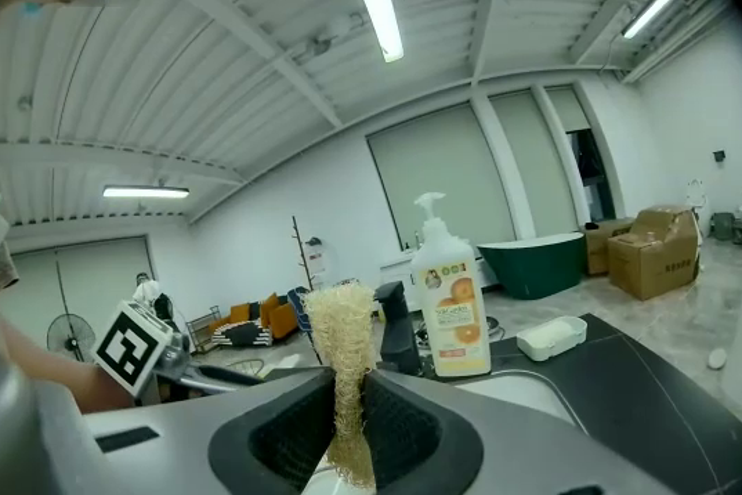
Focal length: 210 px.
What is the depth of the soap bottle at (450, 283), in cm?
31.8
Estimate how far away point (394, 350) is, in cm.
36.7
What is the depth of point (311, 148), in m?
3.083
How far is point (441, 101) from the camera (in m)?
2.389
